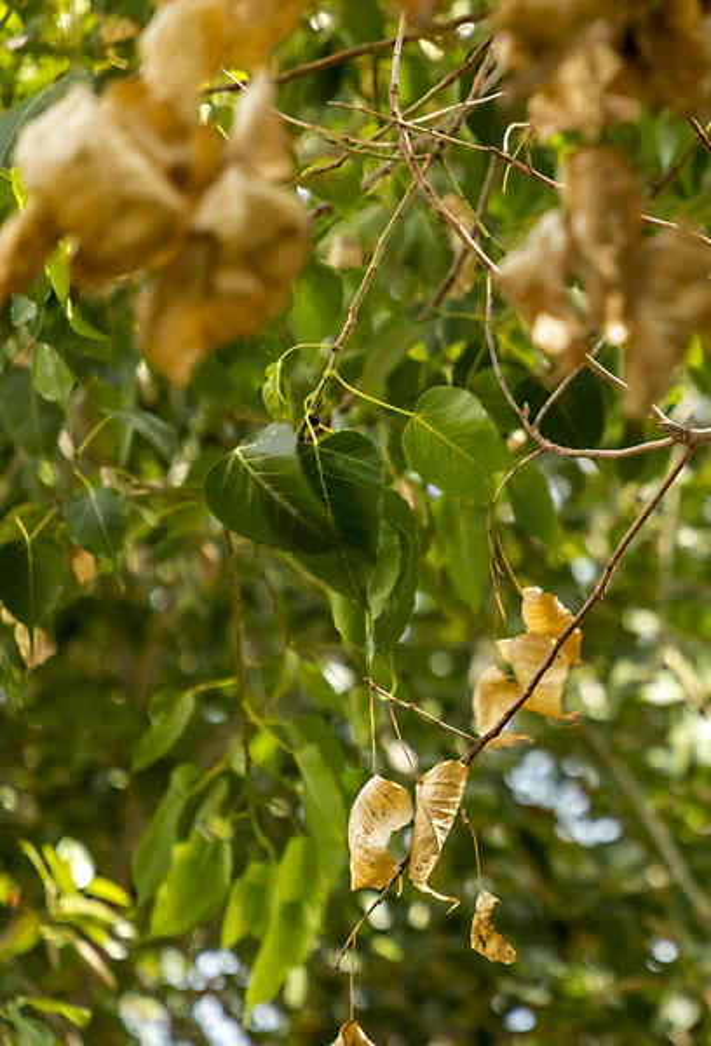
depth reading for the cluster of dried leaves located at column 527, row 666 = 90.1 centimeters
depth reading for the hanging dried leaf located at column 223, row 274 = 49.3 centimeters
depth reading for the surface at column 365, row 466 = 80.6 centimeters
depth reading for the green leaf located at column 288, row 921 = 114.8 centimeters
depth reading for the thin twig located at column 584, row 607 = 81.5 centimeters
